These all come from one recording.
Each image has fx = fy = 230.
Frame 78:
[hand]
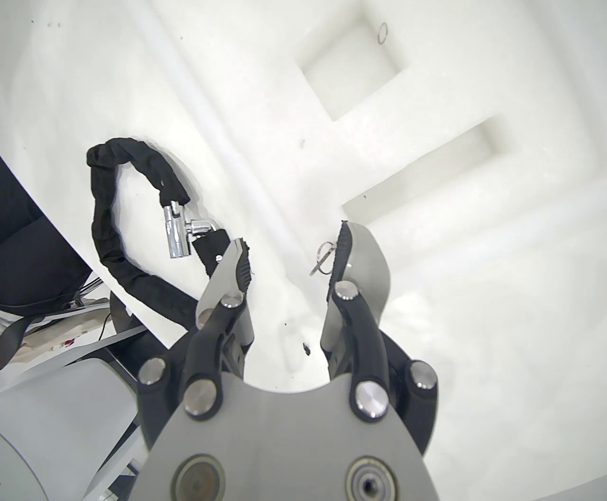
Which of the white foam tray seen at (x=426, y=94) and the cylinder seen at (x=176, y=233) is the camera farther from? the cylinder
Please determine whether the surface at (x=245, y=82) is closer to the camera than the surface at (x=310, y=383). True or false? true
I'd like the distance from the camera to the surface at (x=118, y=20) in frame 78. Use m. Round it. 0.19m
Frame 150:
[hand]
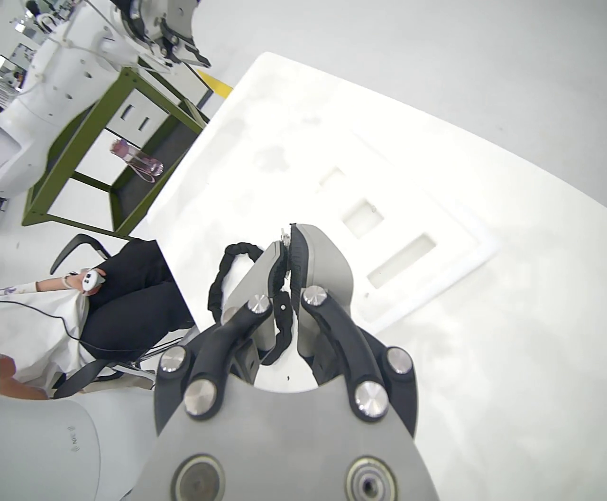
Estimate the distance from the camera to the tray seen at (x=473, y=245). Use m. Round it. 0.27m
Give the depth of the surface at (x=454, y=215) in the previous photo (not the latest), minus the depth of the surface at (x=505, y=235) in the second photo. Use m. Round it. -0.14m
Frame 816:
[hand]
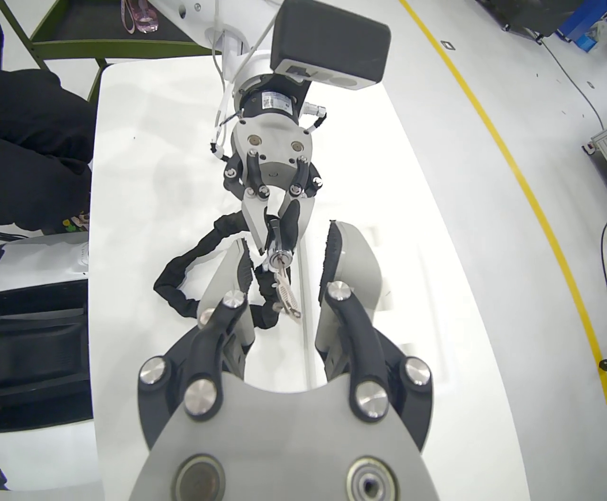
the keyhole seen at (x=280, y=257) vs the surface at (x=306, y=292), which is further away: the surface at (x=306, y=292)
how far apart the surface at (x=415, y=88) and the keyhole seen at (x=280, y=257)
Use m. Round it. 1.92m
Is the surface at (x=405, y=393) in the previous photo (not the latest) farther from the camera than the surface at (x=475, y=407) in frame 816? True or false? false
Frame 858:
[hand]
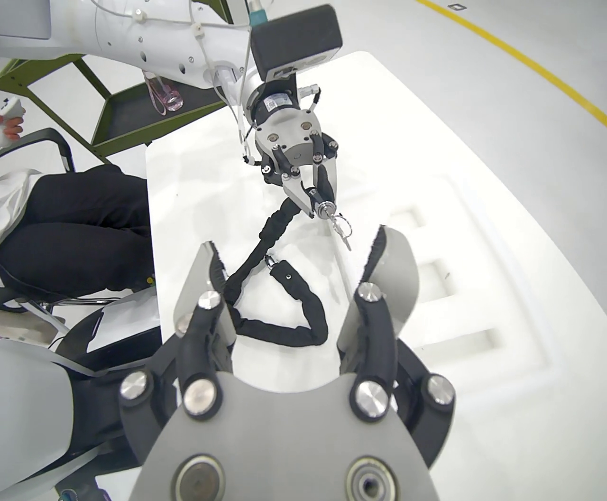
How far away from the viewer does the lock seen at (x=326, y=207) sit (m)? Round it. 0.22m
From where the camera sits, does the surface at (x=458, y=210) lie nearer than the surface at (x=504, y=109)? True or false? true
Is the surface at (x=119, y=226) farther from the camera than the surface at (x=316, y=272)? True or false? true
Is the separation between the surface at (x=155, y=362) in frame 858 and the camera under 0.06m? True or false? false
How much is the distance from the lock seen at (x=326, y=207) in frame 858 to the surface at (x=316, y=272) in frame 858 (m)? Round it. 0.16m
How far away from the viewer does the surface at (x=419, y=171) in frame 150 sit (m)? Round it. 0.32m
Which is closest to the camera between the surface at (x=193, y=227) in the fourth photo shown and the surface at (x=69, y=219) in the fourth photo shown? the surface at (x=193, y=227) in the fourth photo shown
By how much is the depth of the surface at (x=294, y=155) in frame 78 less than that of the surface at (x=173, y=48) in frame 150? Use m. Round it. 0.13m
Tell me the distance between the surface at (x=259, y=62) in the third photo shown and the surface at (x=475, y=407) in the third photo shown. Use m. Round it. 0.56m
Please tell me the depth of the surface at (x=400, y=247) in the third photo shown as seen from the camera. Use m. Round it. 0.36m
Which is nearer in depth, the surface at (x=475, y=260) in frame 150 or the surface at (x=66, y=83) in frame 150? the surface at (x=475, y=260) in frame 150
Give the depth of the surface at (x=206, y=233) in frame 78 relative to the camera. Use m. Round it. 0.22m
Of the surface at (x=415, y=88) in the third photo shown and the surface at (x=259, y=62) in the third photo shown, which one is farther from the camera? the surface at (x=415, y=88) in the third photo shown
